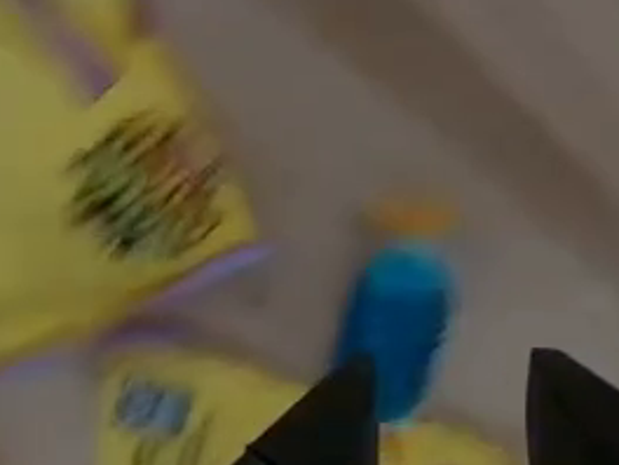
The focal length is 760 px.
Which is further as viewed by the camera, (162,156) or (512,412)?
(512,412)

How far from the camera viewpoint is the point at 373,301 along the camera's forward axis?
13.5cm

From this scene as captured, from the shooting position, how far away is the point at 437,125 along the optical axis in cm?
13.4

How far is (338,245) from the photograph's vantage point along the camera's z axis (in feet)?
0.456

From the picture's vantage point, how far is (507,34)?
130 millimetres

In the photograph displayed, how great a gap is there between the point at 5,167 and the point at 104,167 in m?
0.015

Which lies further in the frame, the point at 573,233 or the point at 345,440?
the point at 573,233

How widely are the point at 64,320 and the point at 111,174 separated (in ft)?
0.090

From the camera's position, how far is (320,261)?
0.140m

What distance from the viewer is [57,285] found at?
0.422 ft

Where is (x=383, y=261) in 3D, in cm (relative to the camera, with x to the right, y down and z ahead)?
(1.4, 0.5, 13.8)

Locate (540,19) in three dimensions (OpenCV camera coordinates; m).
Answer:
(0.040, -0.036, 0.129)

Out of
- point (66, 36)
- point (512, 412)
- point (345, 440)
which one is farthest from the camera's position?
point (512, 412)

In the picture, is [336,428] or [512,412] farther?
[512,412]

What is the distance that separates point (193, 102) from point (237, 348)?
0.045 metres

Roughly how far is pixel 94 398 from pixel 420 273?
0.064 meters

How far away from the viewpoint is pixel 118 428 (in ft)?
0.458

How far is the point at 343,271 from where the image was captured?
14.0 centimetres

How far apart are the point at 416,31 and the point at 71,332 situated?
79 millimetres

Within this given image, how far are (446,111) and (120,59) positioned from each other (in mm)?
55

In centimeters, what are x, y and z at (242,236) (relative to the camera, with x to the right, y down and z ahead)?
(-1.1, 0.1, 13.4)

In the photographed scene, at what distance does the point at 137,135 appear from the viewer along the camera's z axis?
124 millimetres

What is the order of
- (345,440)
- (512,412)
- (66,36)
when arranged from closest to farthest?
(345,440) < (66,36) < (512,412)
